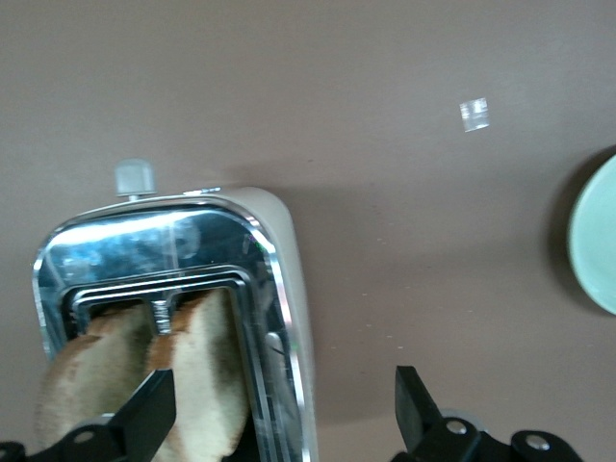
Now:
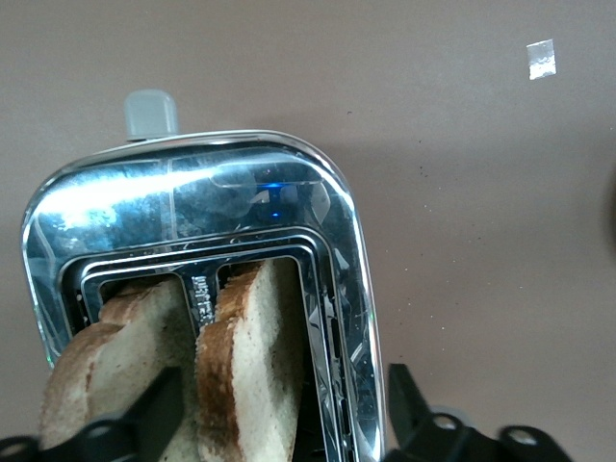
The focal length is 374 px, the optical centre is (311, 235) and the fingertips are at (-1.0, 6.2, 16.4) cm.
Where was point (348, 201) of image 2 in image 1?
[268, 247]
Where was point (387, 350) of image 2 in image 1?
[348, 365]
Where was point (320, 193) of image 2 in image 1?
[246, 242]
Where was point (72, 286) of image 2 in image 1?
[68, 307]
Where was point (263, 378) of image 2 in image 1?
[206, 379]
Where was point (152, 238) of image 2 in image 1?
[125, 273]
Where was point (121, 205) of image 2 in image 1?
[104, 249]
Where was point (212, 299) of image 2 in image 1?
[169, 318]
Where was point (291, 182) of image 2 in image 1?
[224, 234]
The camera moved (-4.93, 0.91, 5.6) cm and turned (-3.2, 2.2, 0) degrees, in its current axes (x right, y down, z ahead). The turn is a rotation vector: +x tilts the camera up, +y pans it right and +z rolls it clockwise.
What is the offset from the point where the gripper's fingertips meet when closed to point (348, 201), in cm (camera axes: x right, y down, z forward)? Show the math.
In image 1: (268, 247)
Lens distortion: small
With the camera's turn undone = (268, 247) rotated by (3.2, -2.2, 0) degrees = (253, 226)
Disparity in x = 253 − 348 = -95 px
Pixels from centre = 253 − 311 = -58 px
Depth = (focal length × move right − pixels from centre × move ahead) ÷ disparity = (374 × (-4.93) − (-58) × 5.6) ÷ (-95) = (-1843.82 − (-324.8)) ÷ (-95) = -1519.02 ÷ (-95) = 16.0 cm
Right of the camera = (x − centre x) × depth ÷ focal length = (348 − 311) × 16.0 ÷ 374 = 1.6 cm
Down from the camera = (y − centre y) × depth ÷ focal length = (201 − 235) × 16.0 ÷ 374 = -1.5 cm
From the fingertips = (right, down, depth) − fingertips = (1.6, -1.5, 16.0) − (-1.0, 6.2, 16.4) = (2.6, -7.7, -0.4) cm
Between the fingers? no
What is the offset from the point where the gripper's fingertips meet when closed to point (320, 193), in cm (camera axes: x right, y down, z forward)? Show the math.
In image 1: (246, 242)
Lens distortion: small
With the camera's turn undone = (246, 242) rotated by (3.2, -2.2, 0) degrees = (231, 221)
Disparity in x = 231 − 320 = -89 px
Pixels from centre = 231 − 311 = -80 px
Depth = (focal length × move right − pixels from centre × move ahead) ÷ disparity = (374 × (-4.93) − (-80) × 5.6) ÷ (-89) = (-1843.82 − (-448)) ÷ (-89) = -1395.82 ÷ (-89) = 15.7 cm
Right of the camera = (x − centre x) × depth ÷ focal length = (320 − 311) × 15.7 ÷ 374 = 0.4 cm
Down from the camera = (y − centre y) × depth ÷ focal length = (193 − 235) × 15.7 ÷ 374 = -1.8 cm
From the fingertips = (right, down, depth) − fingertips = (0.4, -1.8, 15.7) − (-1.0, 6.2, 16.4) = (1.4, -8.0, -0.7) cm
Between the fingers? no
